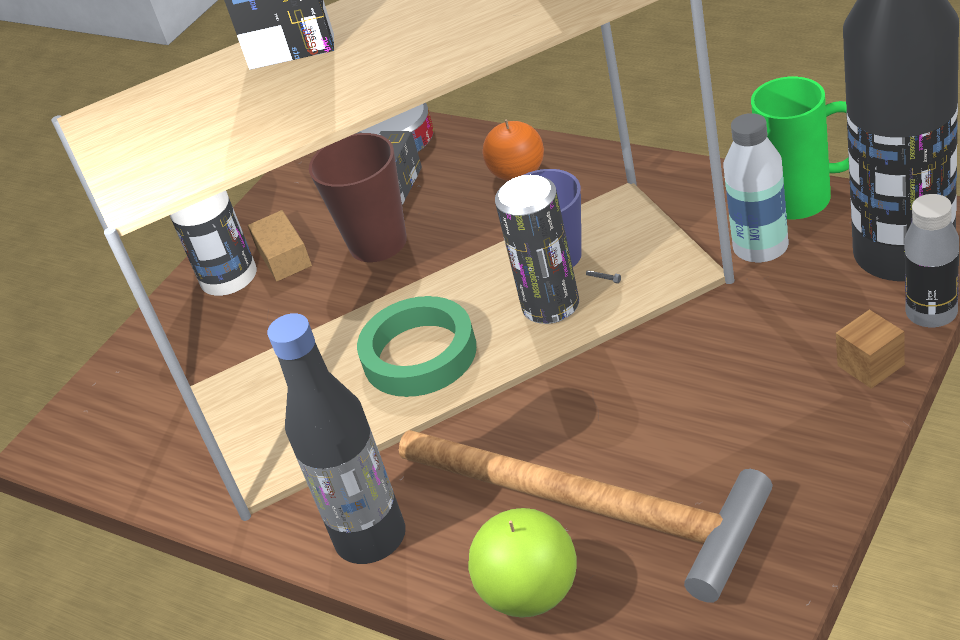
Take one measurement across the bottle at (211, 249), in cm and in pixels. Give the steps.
Real size ≈ 5.7 cm
Endpoints: (189, 259), (243, 235)
Size in the image = sqrt((243 - 189)^2 + (259 - 235)^2) = 59 px
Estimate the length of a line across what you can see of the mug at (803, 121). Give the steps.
Real size ≈ 12.0 cm
Endpoints: (789, 77), (829, 200)
Size in the image = sqrt((829 - 789)^2 + (200 - 77)^2) = 129 px
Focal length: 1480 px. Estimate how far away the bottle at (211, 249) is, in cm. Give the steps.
Depth = focal length * real size / size in the image = 1480 * 5.7 / 59 = 143.0 cm
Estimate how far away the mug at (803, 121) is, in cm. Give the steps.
Depth = focal length * real size / size in the image = 1480 * 12.0 / 129 = 137.7 cm
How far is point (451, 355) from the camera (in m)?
1.28
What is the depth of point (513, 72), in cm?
295.7
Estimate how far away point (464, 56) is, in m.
1.10
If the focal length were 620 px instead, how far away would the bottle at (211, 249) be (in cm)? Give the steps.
Depth = focal length * real size / size in the image = 620 * 5.7 / 59 = 59.9 cm
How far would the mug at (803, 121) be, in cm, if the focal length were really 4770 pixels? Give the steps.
Depth = focal length * real size / size in the image = 4770 * 12.0 / 129 = 443.7 cm
